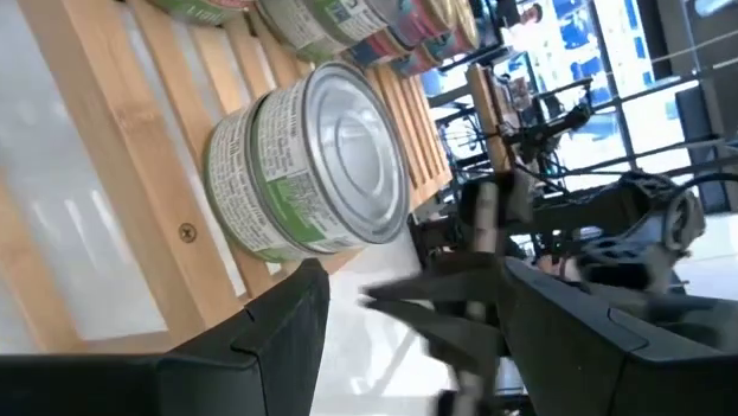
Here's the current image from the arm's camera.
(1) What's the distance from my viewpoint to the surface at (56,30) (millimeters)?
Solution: 151 millimeters
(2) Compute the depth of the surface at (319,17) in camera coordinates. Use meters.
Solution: 0.237 meters
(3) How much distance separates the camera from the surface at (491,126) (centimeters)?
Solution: 186.2 centimeters
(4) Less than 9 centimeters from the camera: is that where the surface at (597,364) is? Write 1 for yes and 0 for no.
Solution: 1
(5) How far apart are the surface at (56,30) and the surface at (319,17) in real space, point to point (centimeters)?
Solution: 13.4 centimeters
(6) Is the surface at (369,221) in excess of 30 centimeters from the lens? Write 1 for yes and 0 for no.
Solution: 0
